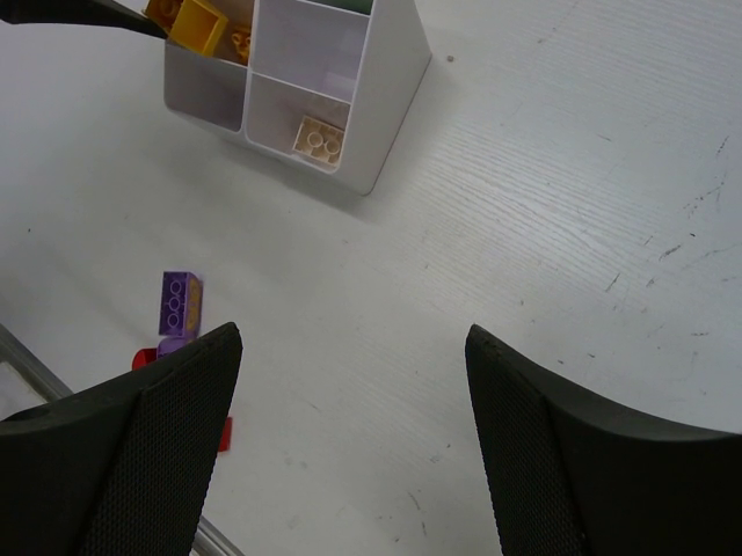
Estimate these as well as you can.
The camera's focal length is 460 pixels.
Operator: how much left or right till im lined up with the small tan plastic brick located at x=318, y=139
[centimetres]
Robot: That's 4.2 centimetres left.
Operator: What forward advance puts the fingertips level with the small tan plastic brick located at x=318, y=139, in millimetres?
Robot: 267 millimetres in the pointing direction.
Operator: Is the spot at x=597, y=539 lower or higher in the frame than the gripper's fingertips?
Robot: In the frame, the spot at x=597, y=539 appears lower than the gripper's fingertips.
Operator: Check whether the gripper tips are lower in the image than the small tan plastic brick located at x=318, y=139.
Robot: Yes.
